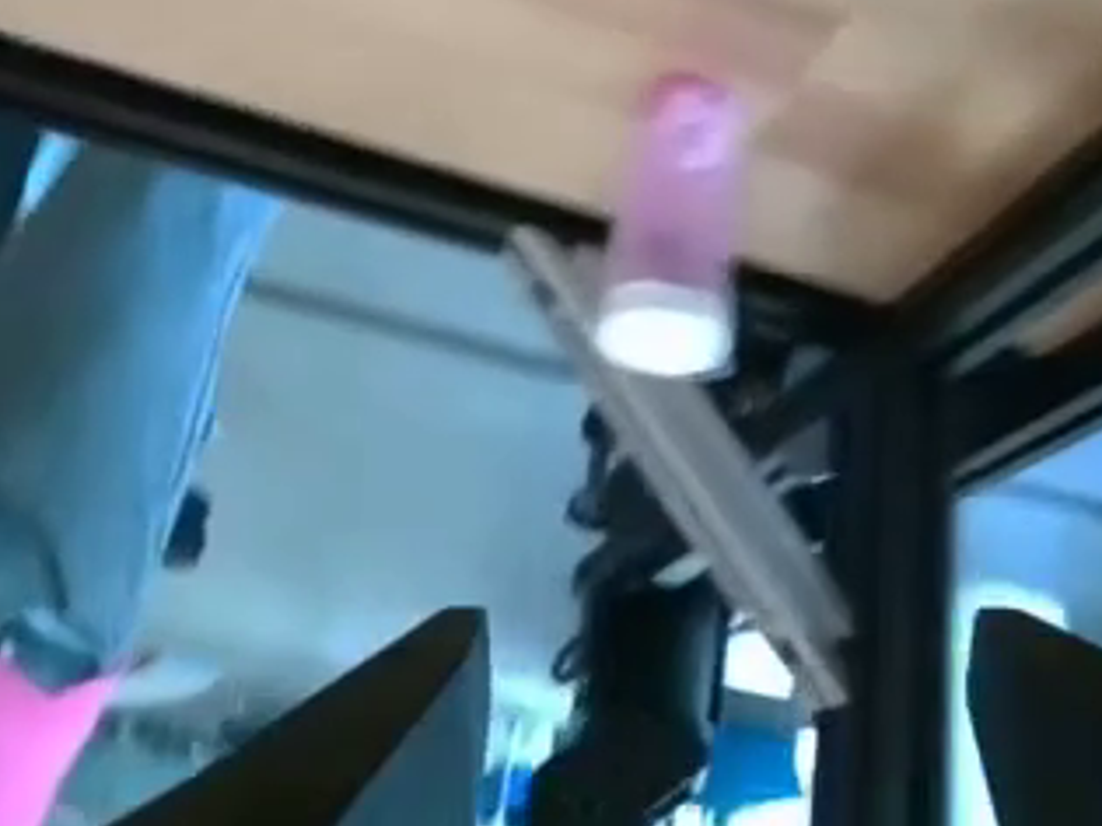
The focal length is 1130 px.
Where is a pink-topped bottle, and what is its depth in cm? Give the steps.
Position in the image: (662, 309)
Edge pixels: (612, 222), (734, 228)
Apparent span = √((734 − 612)² + (228 − 222)²) = 122 px
True span ≈ 2.6 cm
Distance from the camera = focal length × true span ÷ apparent span = 1130 × 2.6 ÷ 122 = 24.1 cm
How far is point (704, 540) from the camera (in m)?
0.300
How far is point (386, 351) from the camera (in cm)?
198.5
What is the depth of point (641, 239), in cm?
23.0
